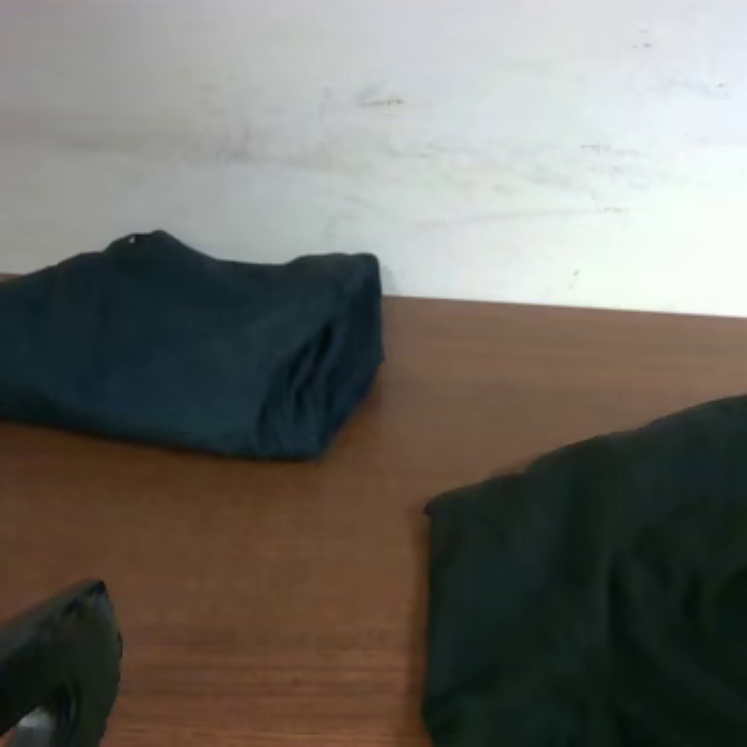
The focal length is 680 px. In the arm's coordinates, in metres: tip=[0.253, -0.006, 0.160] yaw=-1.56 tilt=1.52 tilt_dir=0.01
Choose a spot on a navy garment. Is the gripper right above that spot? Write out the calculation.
Navy garment: pixel (154, 343)
Spot straight below the gripper: below the image
Offset right in the image ≈ -0.179 m
Offset up in the image ≈ 0.310 m
Image right, in the arm's axes = (cos(yaw), sin(yaw)) = (cos(-1.56), sin(-1.56)) = (0.011, -1.000)
Image up, in the arm's axes = (-sin(yaw), cos(yaw)) = (1.000, 0.011)
Move = offset right × image right + offset up × image up = -0.179 × (0.011, -1.000) + 0.310 × (1.000, 0.011) = (0.308, 0.182) m
Goal = tip + move = (0.253, -0.006) + (0.308, 0.182) = (0.561, 0.176) m
Distance to move = √(0.308² + 0.182²) = 0.358 m
Lined up (within 0.02 m)? 0.358 ≥ 0.02, so no
